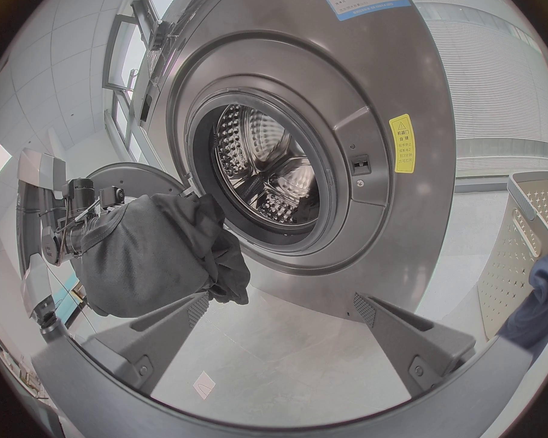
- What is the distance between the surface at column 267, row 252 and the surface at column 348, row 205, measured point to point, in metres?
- roughly 0.246 m
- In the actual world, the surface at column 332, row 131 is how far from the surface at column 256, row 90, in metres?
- roughly 0.100 m
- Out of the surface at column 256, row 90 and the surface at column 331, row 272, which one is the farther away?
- the surface at column 331, row 272
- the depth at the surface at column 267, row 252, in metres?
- roughly 0.382 m
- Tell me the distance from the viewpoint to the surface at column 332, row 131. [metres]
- roughly 0.143 m
